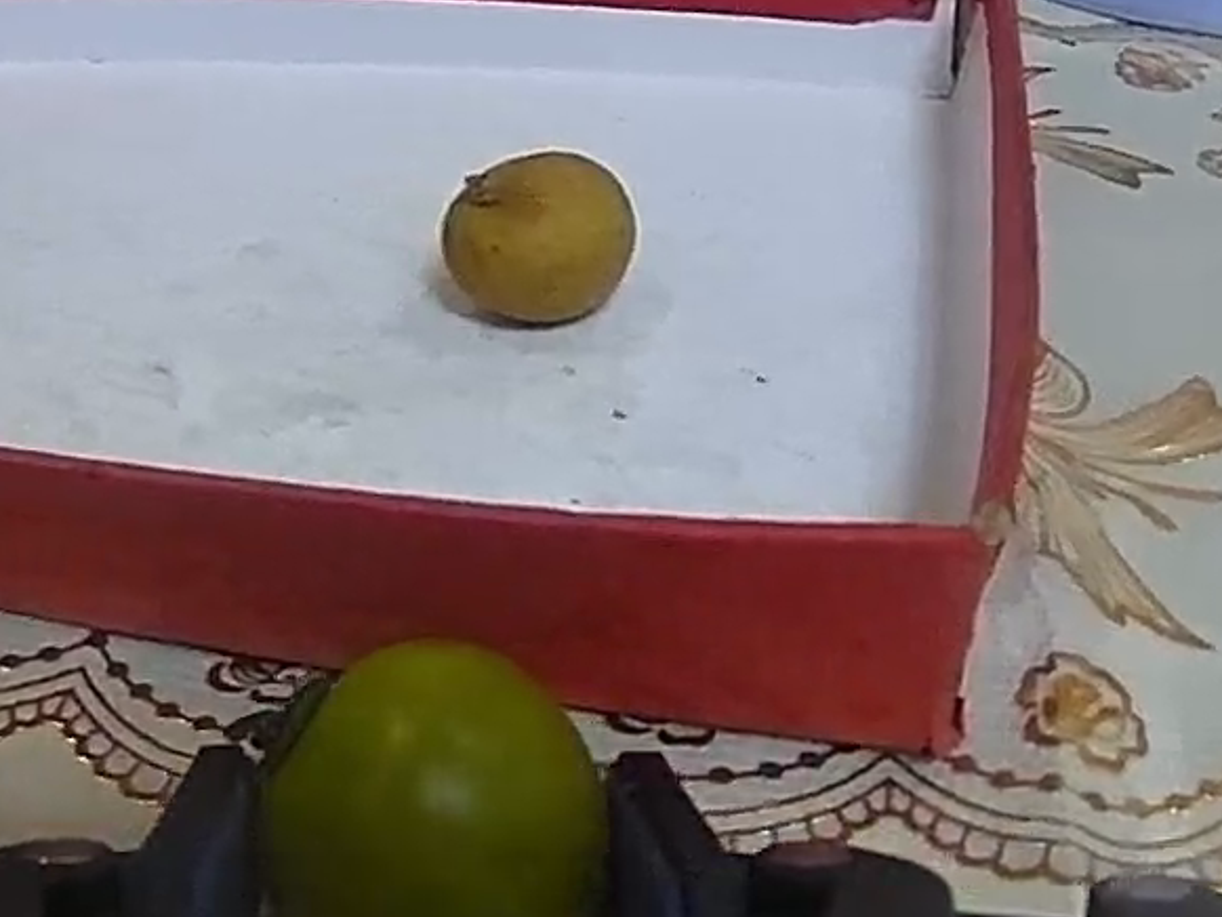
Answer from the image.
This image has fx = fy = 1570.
1. Looking at the round yellow fruit seen at (539,240), how wide is it? Use m. Digits only.
0.031
2. Given the round yellow fruit seen at (539,240) and the green fruit seen at (434,800), return the one farther from the camera.
round yellow fruit
3. How far away from the viewer does the red-edged tray sit? Use m. Digits only.
0.300
